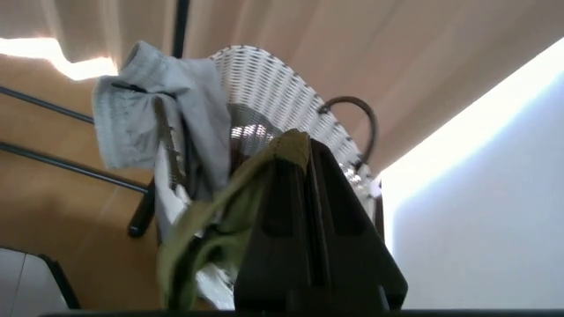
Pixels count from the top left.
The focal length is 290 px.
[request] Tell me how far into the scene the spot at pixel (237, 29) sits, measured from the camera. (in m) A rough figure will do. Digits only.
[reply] 0.76
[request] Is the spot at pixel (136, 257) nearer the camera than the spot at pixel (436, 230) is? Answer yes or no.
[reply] yes
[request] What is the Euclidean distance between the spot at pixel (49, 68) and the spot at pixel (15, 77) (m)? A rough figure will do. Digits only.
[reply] 0.08
